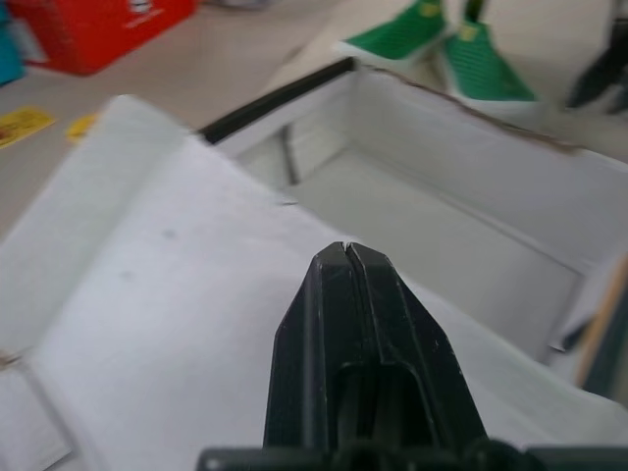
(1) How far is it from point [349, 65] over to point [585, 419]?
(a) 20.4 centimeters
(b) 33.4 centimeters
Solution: a
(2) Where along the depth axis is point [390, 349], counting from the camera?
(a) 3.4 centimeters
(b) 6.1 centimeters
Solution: b
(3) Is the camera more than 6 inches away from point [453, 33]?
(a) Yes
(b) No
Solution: a
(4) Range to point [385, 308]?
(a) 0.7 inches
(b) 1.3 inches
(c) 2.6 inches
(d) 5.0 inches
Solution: c
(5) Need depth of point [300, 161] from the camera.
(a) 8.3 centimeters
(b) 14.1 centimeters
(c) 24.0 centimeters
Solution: c
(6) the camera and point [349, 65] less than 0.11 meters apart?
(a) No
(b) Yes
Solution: a
